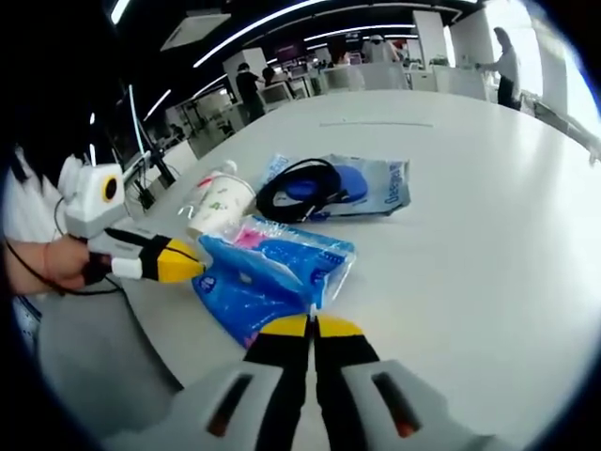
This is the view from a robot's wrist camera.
**how far between pixel x=409, y=349 and the tissue pack at x=272, y=272
Roughly is fine.**
115 mm

**Is pixel x=216, y=312 at less than 270 mm from the camera? Yes or no?**
yes

**I'd like the distance from the camera to the tissue pack at x=272, y=272. Roughly is fine.**
134 mm

**Give me the range from the camera to pixel x=260, y=251. Roughly is fine.**
156 mm

**In the actual world, pixel x=260, y=251 is how far from pixel x=268, y=118? Roughly is fine.**
803 mm

**Is pixel x=253, y=354 in excess of 51 mm from the lens? Yes or no?**
yes

**Tell me if pixel x=268, y=118 is beyond 490 mm from the camera. Yes or no?**
yes

